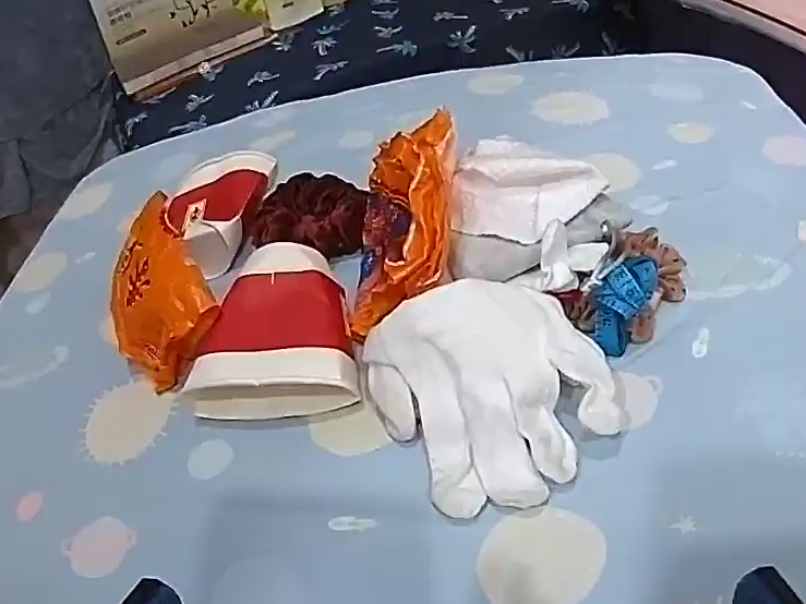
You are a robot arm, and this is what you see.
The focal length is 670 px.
If this photo were mirrored side-to-side, on which side of centre would the orange snack bag seen at (163, 305) be: left or right? Format: JSON
=> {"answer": "right"}
Which way, right or left, is the correct direction to pan the camera to centre the orange snack bag seen at (163, 305)? Format: JSON
=> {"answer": "left"}
Which direction, left or right, would you tug the red-and-white paper cup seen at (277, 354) to get it farther from the middle of the image? Format: JSON
=> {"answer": "left"}
